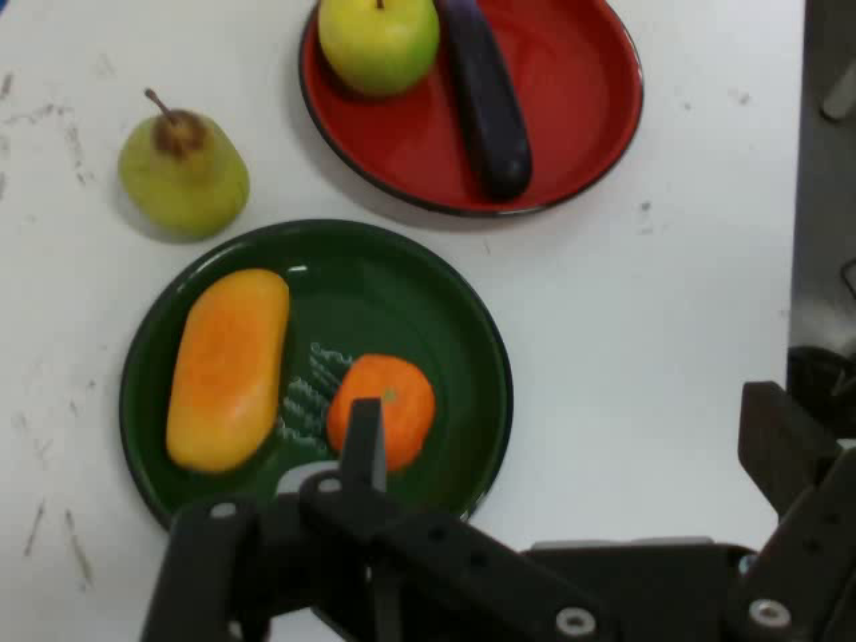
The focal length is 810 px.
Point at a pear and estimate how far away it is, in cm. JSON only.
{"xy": [183, 167], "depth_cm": 45.7}
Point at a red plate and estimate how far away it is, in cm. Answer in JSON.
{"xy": [575, 80], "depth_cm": 60.4}
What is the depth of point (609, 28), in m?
0.60
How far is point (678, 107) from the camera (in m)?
0.62
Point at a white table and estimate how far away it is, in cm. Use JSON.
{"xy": [669, 269], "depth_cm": 56.6}
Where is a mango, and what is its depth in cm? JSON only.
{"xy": [226, 367], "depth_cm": 43.6}
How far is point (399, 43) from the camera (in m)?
0.53
